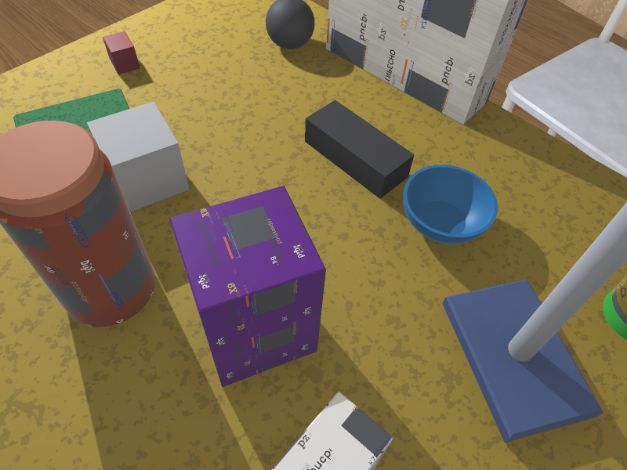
<question>Is the spot at (503, 68) further back in the scene than the ball at pixel (290, 23)? Reply YES or NO.</question>
<answer>YES.</answer>
<question>Please report how much more distance separates the camera from the bowl at pixel (449, 204) than from the spot at (253, 280). In inches, please. No need to be exact.</question>
<answer>Approx. 7 inches.</answer>
<question>What's the distance to the block at pixel (141, 154) from the camera position? In inches, please. No need to be exact.</question>
<answer>Approx. 17 inches.</answer>
<question>Would the spot at (573, 381) be farther from the viewpoint than the spot at (509, 52)? Reply YES or NO.</question>
<answer>NO.</answer>
<question>Based on this photo, what's the distance between the ball at pixel (290, 23) and the block at pixel (141, 154)? In inches, please. No need to be exact.</question>
<answer>Approx. 10 inches.</answer>
